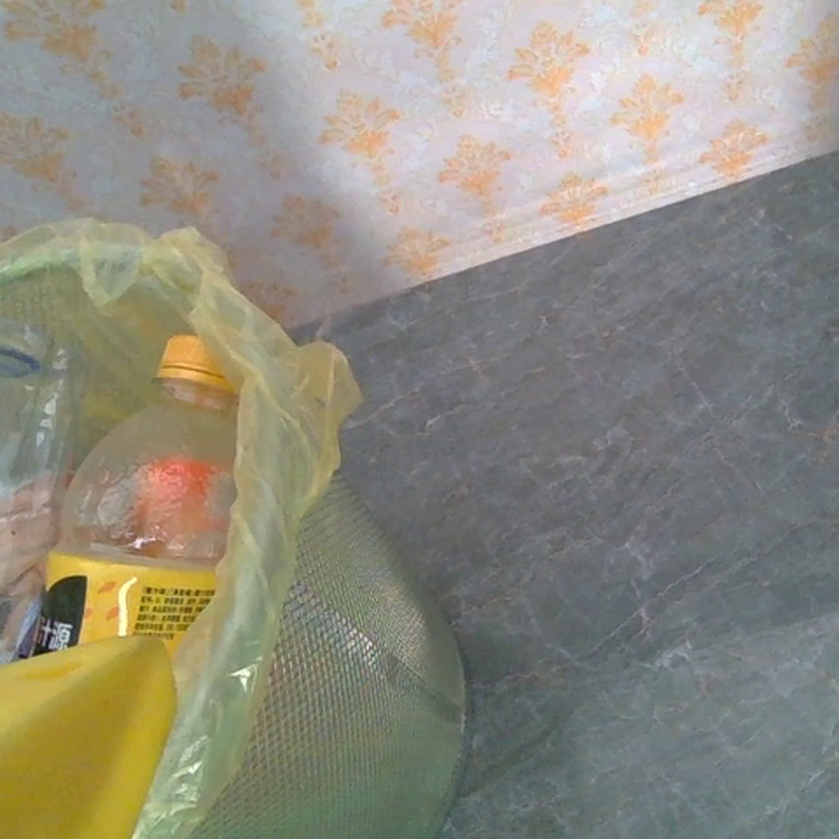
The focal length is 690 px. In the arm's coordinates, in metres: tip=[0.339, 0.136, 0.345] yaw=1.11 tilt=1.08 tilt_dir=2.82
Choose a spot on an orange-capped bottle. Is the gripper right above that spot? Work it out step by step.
Orange-capped bottle: at (151, 493)
Going straight down, the gripper lands at: (669, 825)
Gap right in the picture: about -0.142 m
Gap up in the picture: about 0.083 m
Picture right, in the arm's axes = (cos(yaw), sin(yaw)) = (cos(1.11), sin(1.11)) = (0.445, 0.896)
Picture up, in the arm's axes = (-sin(yaw), cos(yaw)) = (-0.896, 0.445)
Move = gap right * picture right + gap up * picture up = -0.142 * (0.445, 0.896) + 0.083 * (-0.896, 0.445) = (-0.138, -0.090) m
Target = tip + move = (0.339, 0.136) + (-0.138, -0.090) = (0.201, 0.046) m
Length of the move = sqrt((-0.138)^2 + (-0.090)^2) = 0.165 m
Lined up (within 0.02 m)? 0.165 >= 0.02, so no
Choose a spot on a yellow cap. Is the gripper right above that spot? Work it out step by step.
Yellow cap: at (186, 359)
Going straight down, the gripper lands at: (669, 825)
Gap right in the picture: about -0.137 m
Gap up in the picture: about 0.133 m
Picture right, in the arm's axes = (cos(yaw), sin(yaw)) = (cos(1.11), sin(1.11)) = (0.445, 0.896)
Picture up, in the arm's axes = (-sin(yaw), cos(yaw)) = (-0.896, 0.445)
Move = gap right * picture right + gap up * picture up = -0.137 * (0.445, 0.896) + 0.133 * (-0.896, 0.445) = (-0.180, -0.064) m
Target = tip + move = (0.339, 0.136) + (-0.180, -0.064) = (0.159, 0.072) m
Length of the move = sqrt((-0.180)^2 + (-0.064)^2) = 0.191 m
Lined up (within 0.02 m)? 0.191 >= 0.02, so no
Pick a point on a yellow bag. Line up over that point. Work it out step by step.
Yellow bag: at (109, 289)
Going straight down, the gripper lands at: (669, 825)
Gap right in the picture: about -0.165 m
Gap up in the picture: about 0.158 m
Picture right, in the arm's axes = (cos(yaw), sin(yaw)) = (cos(1.11), sin(1.11)) = (0.445, 0.896)
Picture up, in the arm's axes = (-sin(yaw), cos(yaw)) = (-0.896, 0.445)
Move = gap right * picture right + gap up * picture up = -0.165 * (0.445, 0.896) + 0.158 * (-0.896, 0.445) = (-0.215, -0.078) m
Target = tip + move = (0.339, 0.136) + (-0.215, -0.078) = (0.124, 0.058) m
Length of the move = sqrt((-0.215)^2 + (-0.078)^2) = 0.229 m
Lined up to begin with (within 0.02 m)? 0.229 >= 0.02, so no
